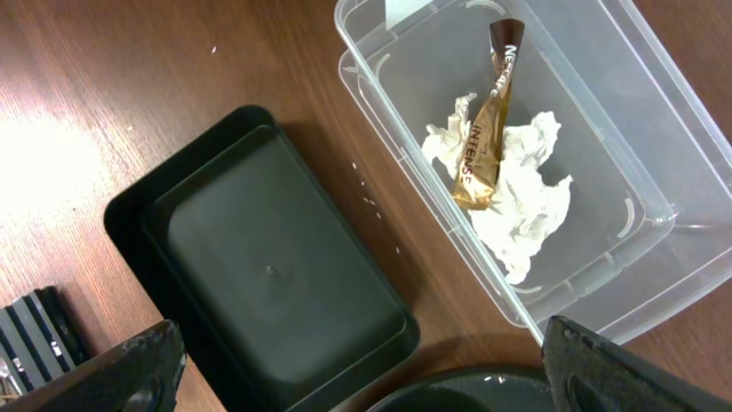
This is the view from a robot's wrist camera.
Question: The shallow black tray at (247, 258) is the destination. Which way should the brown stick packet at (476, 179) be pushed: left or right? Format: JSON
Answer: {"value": "left"}

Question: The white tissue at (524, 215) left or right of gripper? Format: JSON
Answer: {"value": "right"}

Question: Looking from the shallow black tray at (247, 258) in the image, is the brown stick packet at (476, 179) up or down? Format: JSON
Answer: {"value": "up"}

